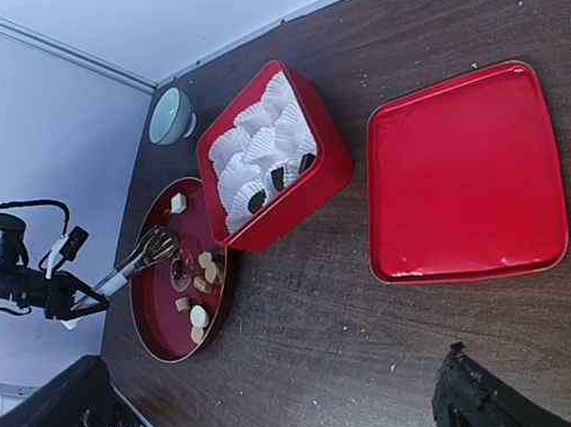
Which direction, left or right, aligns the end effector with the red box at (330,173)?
I'd say right.
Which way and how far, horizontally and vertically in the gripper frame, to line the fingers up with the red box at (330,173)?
You'd move 6.3 centimeters to the right and 6.8 centimeters down.
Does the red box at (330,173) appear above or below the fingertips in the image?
The red box at (330,173) appears above the fingertips in the image.
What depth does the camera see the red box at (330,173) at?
That's 39.2 centimeters.
